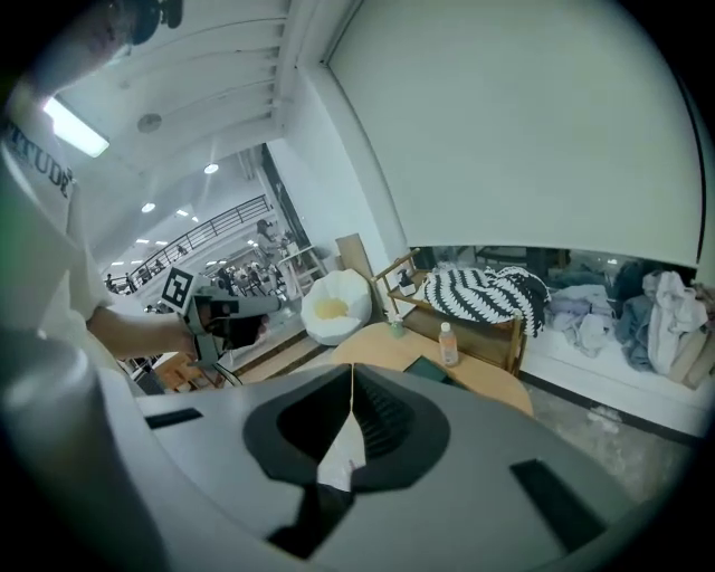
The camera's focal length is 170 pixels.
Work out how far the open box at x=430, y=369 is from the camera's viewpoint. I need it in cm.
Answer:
roughly 58.9 cm
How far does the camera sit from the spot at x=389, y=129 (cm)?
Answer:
roughly 88.5 cm
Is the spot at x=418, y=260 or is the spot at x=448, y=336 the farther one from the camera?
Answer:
the spot at x=418, y=260
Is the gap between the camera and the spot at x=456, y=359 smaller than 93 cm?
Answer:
yes
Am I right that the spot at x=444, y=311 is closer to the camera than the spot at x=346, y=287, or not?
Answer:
yes
